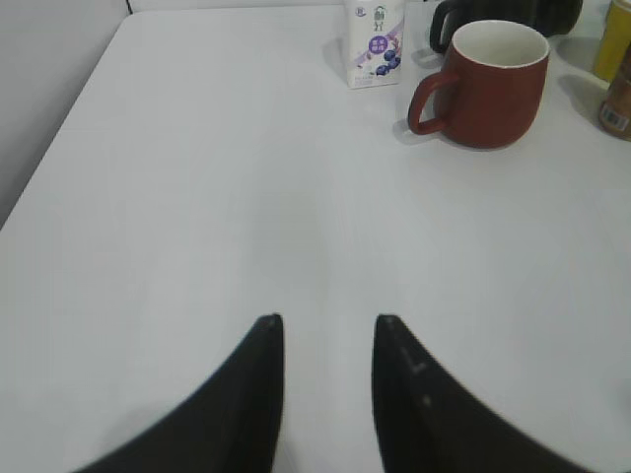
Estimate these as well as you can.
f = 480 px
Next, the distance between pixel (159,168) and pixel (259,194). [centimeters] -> 10.0 cm
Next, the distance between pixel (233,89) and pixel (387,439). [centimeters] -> 47.2 cm
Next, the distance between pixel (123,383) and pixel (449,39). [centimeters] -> 44.7 cm
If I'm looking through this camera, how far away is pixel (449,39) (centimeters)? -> 51.9 cm
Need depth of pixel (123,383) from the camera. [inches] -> 12.0 in
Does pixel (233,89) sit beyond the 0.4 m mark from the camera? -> yep
